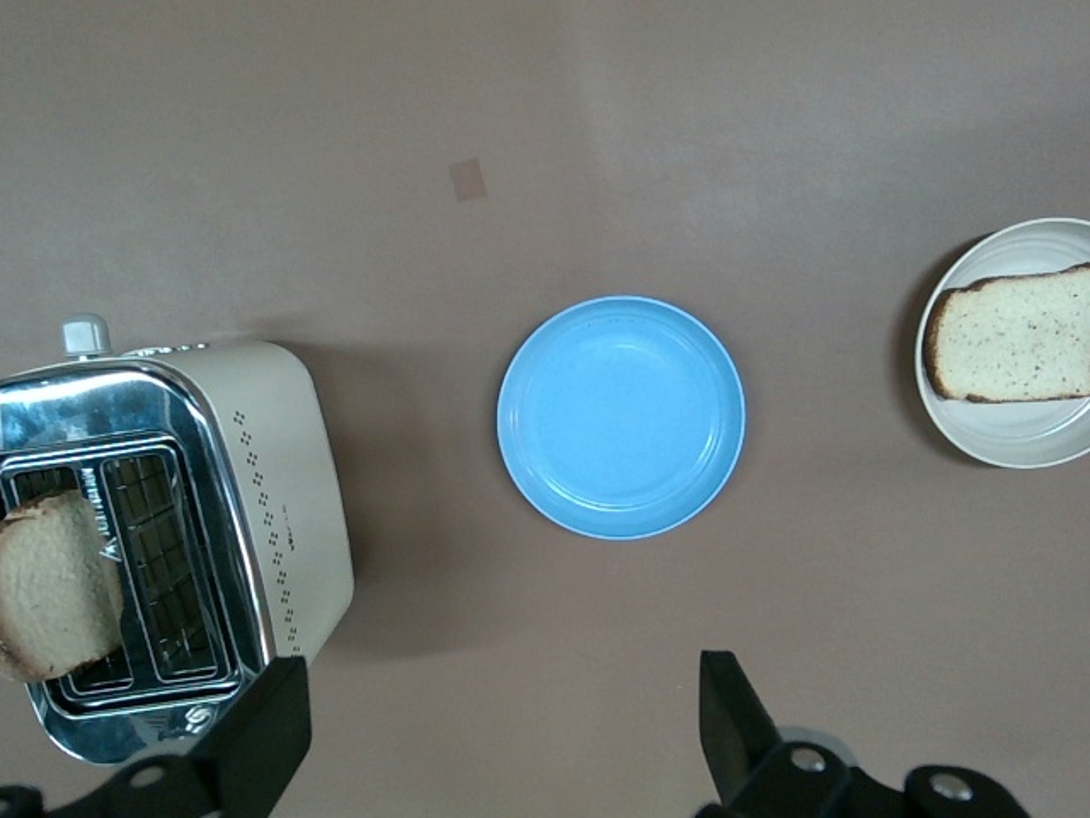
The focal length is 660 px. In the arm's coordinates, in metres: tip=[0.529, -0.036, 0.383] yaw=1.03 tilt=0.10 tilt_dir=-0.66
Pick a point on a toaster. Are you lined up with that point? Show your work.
Toaster: at (195, 443)
Where the gripper would land: (543, 403)
Error right in the picture ~ -0.192 m
Error up in the picture ~ 0.012 m, ignoring height (the point only appears below the landing spot because of the viewpoint)
Picture right, in the arm's axes = (cos(yaw), sin(yaw)) = (cos(1.03), sin(1.03)) = (0.515, 0.857)
Picture up, in the arm's axes = (-sin(yaw), cos(yaw)) = (-0.857, 0.515)
Move = error right * picture right + error up * picture up = -0.192 * (0.515, 0.857) + 0.012 * (-0.857, 0.515) = (-0.109, -0.158) m
Goal = tip + move = (0.529, -0.036) + (-0.109, -0.158) = (0.420, -0.194) m
Distance to move = sqrt((-0.109)**2 + (-0.158)**2) = 0.192 m
Lined up (within 0.02 m)? 0.192 >= 0.02, so no
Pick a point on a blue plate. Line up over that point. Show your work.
Blue plate: at (622, 401)
Where the gripper would land: (543, 403)
Error right in the picture ~ 0.065 m
Error up in the picture ~ -0.001 m
Picture right, in the arm's axes = (cos(yaw), sin(yaw)) = (cos(1.03), sin(1.03)) = (0.515, 0.857)
Picture up, in the arm's axes = (-sin(yaw), cos(yaw)) = (-0.857, 0.515)
Move = error right * picture right + error up * picture up = 0.065 * (0.515, 0.857) + (-0.001) * (-0.857, 0.515) = (0.034, 0.055) m
Goal = tip + move = (0.529, -0.036) + (0.034, 0.055) = (0.563, 0.019) m
Distance to move = sqrt(0.034**2 + 0.055**2) = 0.065 m
Lined up before the move (within 0.02 m)? 0.065 >= 0.02, so no
